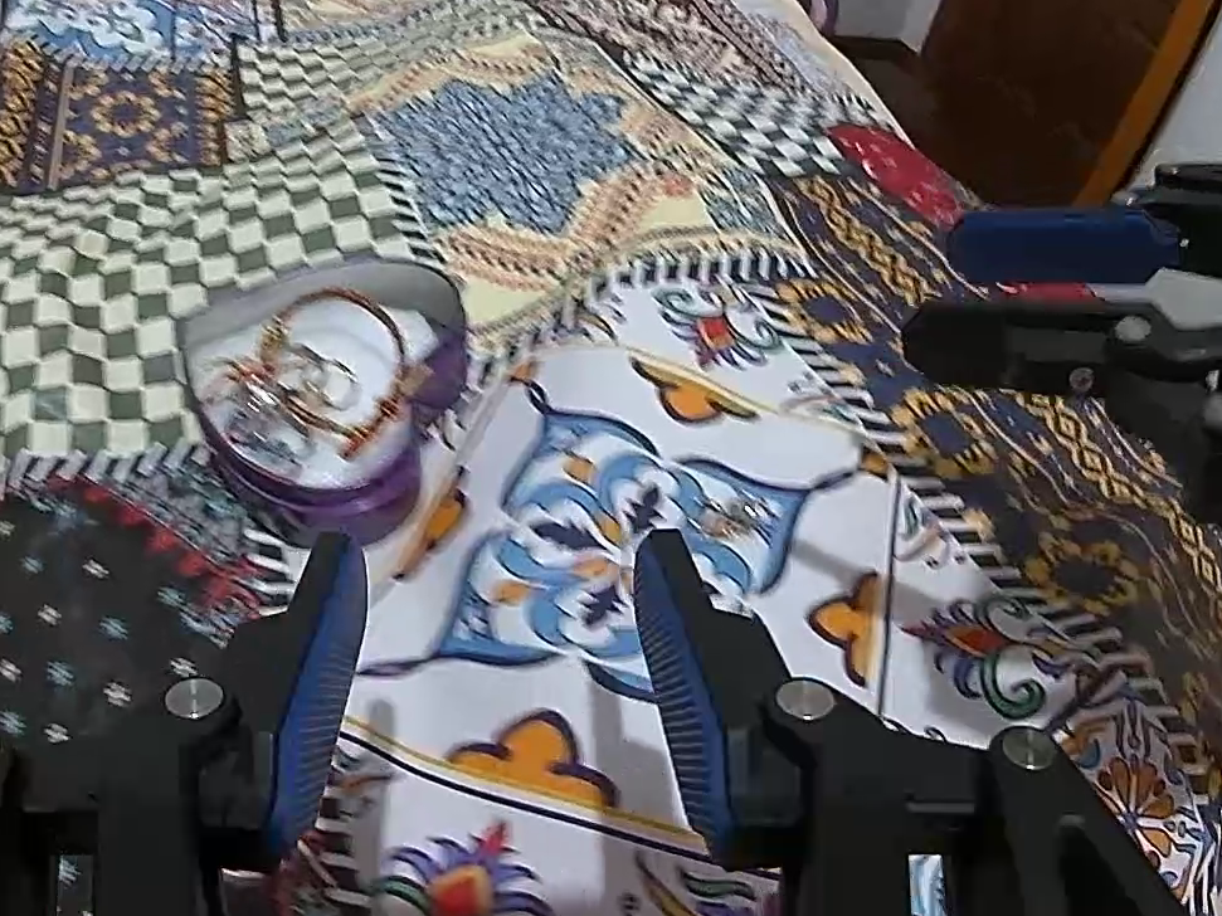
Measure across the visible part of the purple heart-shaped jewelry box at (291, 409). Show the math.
True size: about 9.0 cm
Opposite edges: (197, 419), (460, 392)
Size in pixels = sqrt((460 - 197)^2 + (419 - 392)^2) = 264 px
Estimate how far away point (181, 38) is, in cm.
46.7
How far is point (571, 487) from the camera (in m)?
0.218
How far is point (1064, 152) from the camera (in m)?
1.498
